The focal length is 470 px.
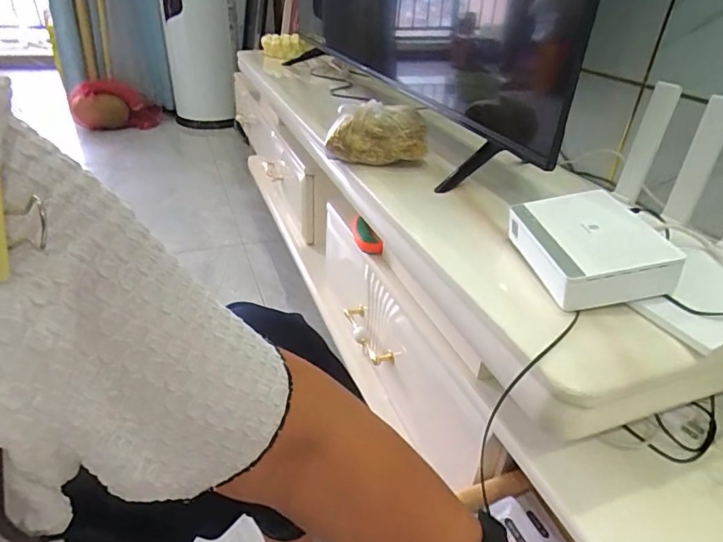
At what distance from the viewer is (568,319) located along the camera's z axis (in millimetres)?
411

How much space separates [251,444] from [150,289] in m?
0.099

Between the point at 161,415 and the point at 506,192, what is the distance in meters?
0.583

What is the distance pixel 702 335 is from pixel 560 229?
15.1cm

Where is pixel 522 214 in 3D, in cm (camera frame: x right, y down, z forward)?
(17.1, -6.0, 49.7)

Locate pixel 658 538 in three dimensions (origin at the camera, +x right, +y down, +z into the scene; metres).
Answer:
(0.254, 0.229, 0.404)

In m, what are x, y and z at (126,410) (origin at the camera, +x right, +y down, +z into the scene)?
(-0.099, 0.059, 0.197)

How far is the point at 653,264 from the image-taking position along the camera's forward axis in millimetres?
406

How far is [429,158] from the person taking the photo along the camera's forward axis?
735 mm

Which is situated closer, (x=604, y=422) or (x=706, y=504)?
(x=604, y=422)

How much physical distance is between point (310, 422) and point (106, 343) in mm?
128

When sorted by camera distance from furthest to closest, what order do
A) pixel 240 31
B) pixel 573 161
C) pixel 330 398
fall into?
1. pixel 240 31
2. pixel 573 161
3. pixel 330 398

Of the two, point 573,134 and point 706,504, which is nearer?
point 706,504

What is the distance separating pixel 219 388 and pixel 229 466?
0.052 metres

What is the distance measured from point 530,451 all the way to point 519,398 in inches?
4.59

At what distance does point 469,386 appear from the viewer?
54.8 centimetres

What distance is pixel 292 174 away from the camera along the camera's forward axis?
1.325m

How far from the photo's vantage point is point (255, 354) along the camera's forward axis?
0.246 meters

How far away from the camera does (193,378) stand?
0.211m

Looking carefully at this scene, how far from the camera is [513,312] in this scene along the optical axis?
42.8 centimetres

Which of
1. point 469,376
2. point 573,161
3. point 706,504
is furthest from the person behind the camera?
point 573,161

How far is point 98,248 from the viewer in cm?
17.9

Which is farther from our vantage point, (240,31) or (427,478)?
(240,31)
